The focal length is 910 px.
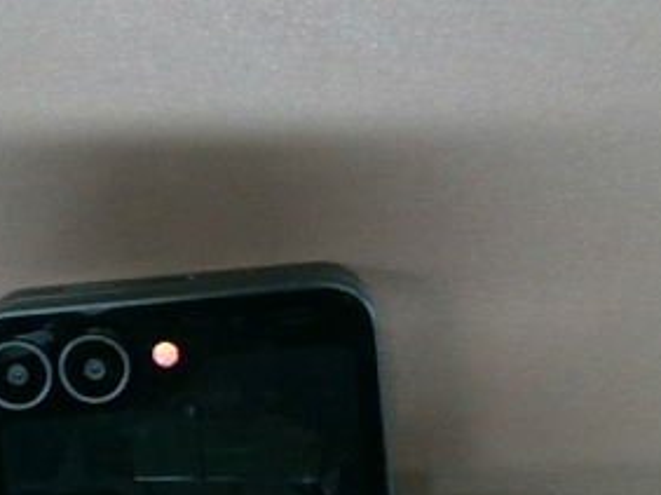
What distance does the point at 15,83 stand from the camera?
14.9 cm

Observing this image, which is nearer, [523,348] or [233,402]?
[233,402]

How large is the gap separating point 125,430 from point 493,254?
70mm

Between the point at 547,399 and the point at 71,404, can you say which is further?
the point at 547,399

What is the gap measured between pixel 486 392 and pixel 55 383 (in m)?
0.08

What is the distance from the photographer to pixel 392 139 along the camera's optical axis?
15.7cm

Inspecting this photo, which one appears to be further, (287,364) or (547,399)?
(547,399)

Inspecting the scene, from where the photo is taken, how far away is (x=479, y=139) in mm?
158

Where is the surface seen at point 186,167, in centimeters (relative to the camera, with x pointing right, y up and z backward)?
(-2.5, 1.4, -15.5)

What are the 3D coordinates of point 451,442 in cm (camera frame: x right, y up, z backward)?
(2.2, -3.5, -17.0)

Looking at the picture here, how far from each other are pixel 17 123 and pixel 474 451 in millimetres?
101

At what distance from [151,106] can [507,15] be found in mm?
62

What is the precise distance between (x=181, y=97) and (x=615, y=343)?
89 millimetres

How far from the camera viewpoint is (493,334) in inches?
6.54

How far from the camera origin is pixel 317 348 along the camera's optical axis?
14.7 cm

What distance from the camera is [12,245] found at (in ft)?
0.51

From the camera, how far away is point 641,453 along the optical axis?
17.4cm

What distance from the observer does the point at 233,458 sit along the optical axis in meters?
0.15

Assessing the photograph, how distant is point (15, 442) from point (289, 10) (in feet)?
0.28

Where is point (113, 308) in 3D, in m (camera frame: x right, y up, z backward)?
(-0.034, -0.010, -0.143)

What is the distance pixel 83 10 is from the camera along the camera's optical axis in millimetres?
147
